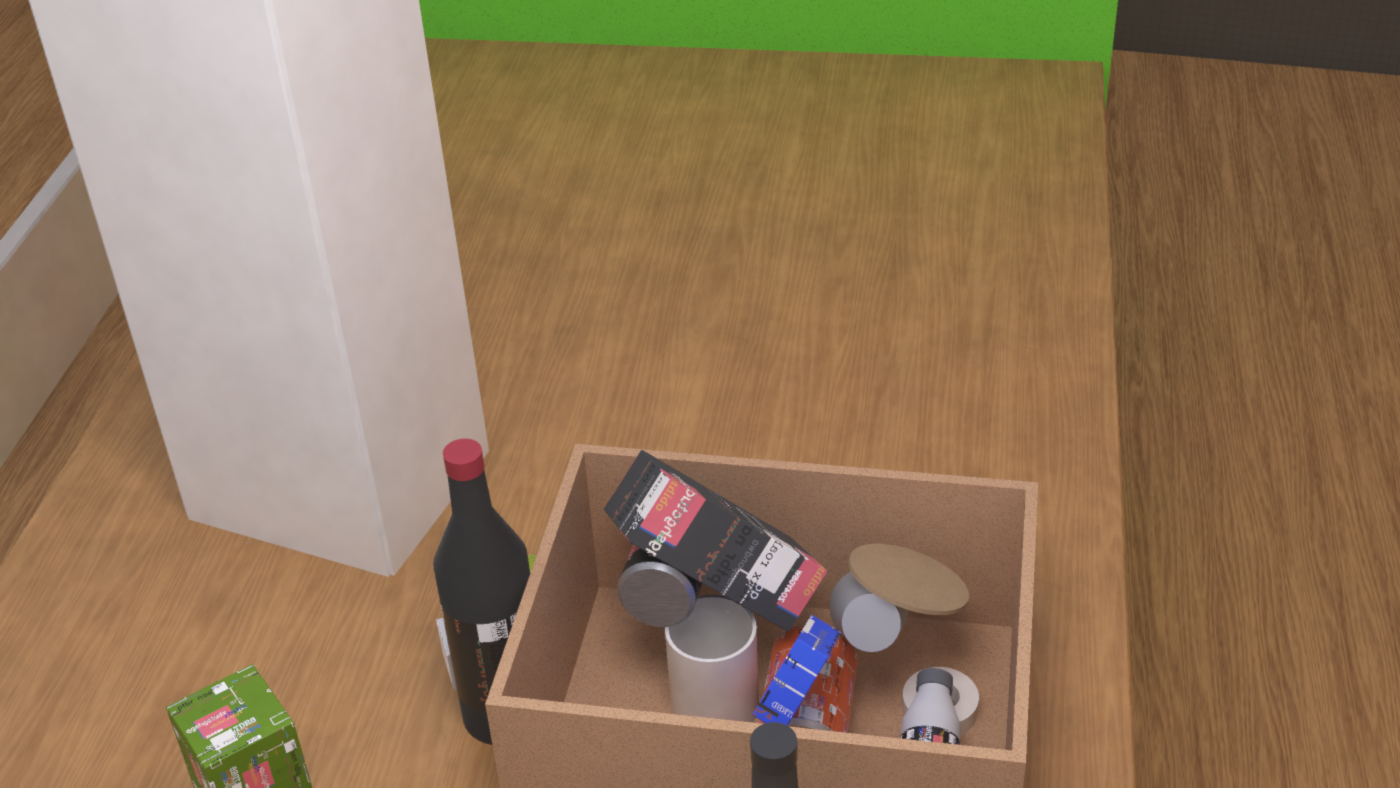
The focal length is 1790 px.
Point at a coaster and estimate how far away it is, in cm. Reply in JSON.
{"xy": [908, 579], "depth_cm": 147.4}
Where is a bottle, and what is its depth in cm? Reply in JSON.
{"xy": [477, 582], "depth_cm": 140.9}
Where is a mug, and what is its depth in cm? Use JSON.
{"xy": [714, 678], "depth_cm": 147.1}
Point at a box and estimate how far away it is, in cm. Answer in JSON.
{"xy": [797, 672], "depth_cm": 136.1}
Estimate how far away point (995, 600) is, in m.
1.588
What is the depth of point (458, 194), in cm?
220.4
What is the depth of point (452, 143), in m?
2.298
